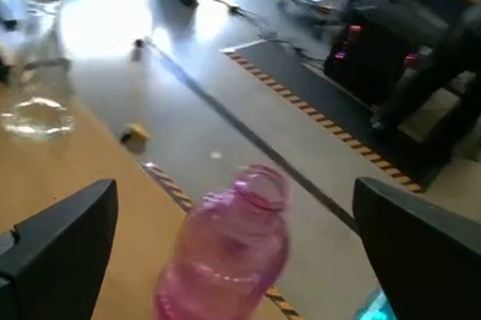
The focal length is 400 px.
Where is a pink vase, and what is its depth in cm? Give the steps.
Position in the image: (222, 271)
Opposite edges: (181, 231), (275, 277)
Span in the image = sqrt((275 - 181)^2 + (277 - 231)^2) = 105 px
Physical span: about 5.7 cm
Depth = focal length * physical span / span in the image = 400 * 5.7 / 105 = 21.7 cm
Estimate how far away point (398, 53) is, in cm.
247.2
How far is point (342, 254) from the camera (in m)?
1.641
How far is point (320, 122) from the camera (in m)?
2.330
